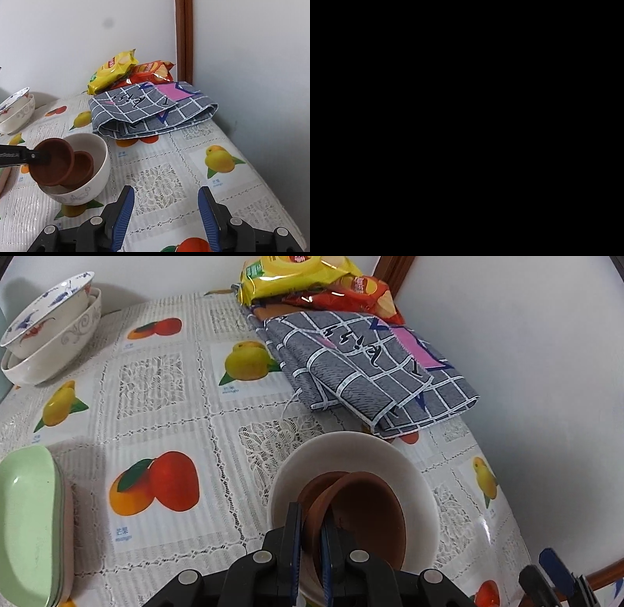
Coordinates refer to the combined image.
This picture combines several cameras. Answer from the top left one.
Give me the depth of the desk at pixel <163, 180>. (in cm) Maybe 23.2 cm.
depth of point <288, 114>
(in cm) Maybe 25.0 cm.
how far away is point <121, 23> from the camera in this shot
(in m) That's 0.510 m.
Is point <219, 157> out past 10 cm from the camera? Yes
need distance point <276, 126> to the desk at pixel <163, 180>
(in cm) 27.6 cm or so.
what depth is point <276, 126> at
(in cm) I'd say 28.8 cm.
